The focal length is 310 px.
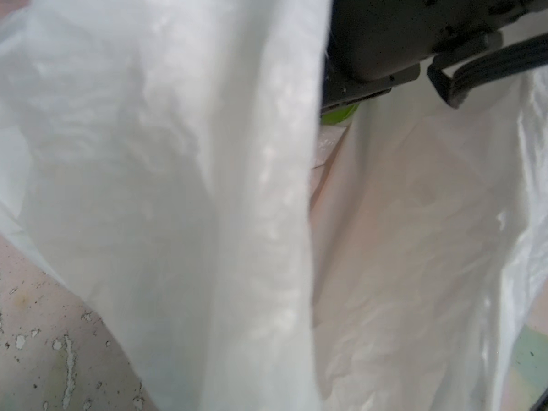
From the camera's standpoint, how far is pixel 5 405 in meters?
0.162

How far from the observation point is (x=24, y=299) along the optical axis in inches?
7.33

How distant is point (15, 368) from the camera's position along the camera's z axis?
0.558ft

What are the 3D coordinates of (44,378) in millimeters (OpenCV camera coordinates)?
(-147, 104, 171)

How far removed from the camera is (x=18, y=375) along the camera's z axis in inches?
6.65

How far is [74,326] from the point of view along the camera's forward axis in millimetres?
185

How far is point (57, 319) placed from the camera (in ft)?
0.605

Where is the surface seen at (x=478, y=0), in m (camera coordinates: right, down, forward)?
(0.053, -0.051, 0.097)

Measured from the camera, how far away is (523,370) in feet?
0.708

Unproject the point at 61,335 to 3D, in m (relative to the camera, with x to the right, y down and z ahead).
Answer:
(-0.142, 0.081, 0.181)

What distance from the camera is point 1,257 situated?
194 millimetres

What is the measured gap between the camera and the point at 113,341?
0.607ft
